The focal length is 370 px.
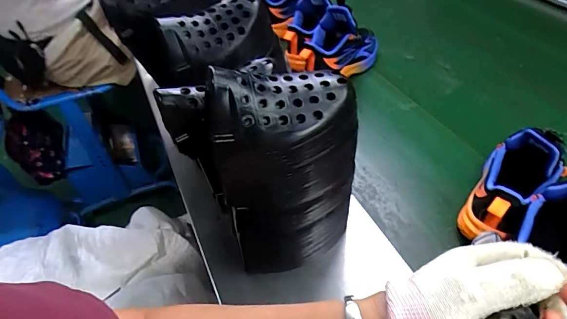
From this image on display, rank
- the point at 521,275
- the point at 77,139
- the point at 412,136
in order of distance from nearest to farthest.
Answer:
the point at 521,275 → the point at 412,136 → the point at 77,139

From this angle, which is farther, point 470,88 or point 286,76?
point 470,88

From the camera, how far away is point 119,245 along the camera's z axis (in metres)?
0.643

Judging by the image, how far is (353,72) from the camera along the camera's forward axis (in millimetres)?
806

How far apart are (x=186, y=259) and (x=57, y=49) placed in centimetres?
80.5

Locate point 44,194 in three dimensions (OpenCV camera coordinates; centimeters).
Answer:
(-91.2, 13.3, 141.5)

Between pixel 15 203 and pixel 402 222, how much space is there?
1.411m

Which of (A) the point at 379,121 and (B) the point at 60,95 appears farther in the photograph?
(B) the point at 60,95

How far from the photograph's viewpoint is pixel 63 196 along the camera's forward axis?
144.1 centimetres

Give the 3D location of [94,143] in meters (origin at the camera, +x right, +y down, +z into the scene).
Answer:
(-0.659, -0.057, 1.293)

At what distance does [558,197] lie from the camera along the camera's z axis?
0.426 m

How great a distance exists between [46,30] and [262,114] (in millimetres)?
1004

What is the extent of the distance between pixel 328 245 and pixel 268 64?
0.246 metres

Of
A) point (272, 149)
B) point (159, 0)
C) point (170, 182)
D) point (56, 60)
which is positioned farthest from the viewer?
point (170, 182)

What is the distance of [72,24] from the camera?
107.4cm

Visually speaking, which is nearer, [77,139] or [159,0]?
[159,0]

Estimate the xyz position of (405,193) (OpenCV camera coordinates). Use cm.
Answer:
(19.5, 5.5, 59.6)

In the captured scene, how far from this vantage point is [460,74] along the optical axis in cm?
79.5

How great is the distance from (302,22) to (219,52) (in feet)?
1.256

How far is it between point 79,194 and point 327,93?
1.382 metres

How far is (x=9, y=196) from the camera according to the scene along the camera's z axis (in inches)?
54.30

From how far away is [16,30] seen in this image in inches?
39.24

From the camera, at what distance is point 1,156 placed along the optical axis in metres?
1.350
